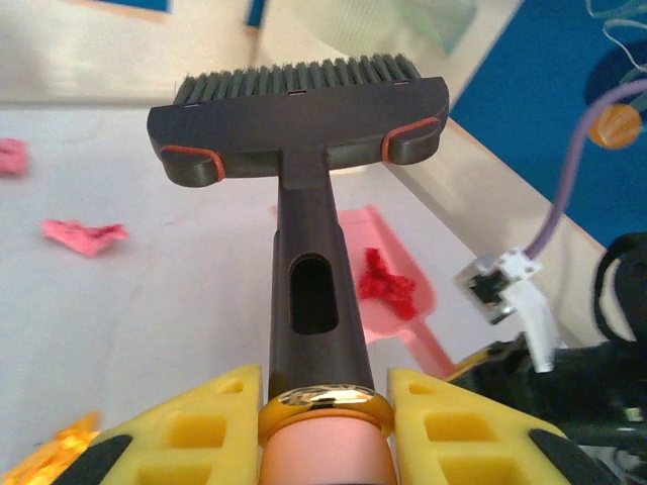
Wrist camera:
quick check: point (248, 424) or point (346, 301) closer to cam?
Answer:
point (248, 424)
what depth is the brush at (303, 121) at
Report lengths in metres. Number only. Answer "None" if you can't see it.
Answer:
0.181
